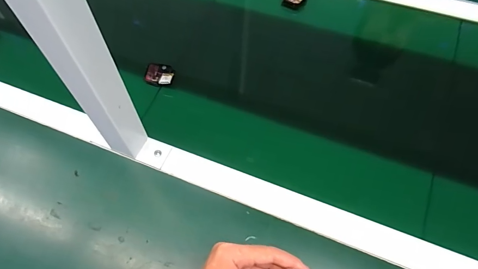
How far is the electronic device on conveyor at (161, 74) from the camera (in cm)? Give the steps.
Edge pixels: (144, 74), (174, 74)
Physical size ≈ 4.8 cm
Size in the image = 174 - 144 = 30 px
Focal length ≈ 310 px
Distance from the camera = focal length × physical size / size in the image = 310 × 4.8 / 30 = 49.6 cm
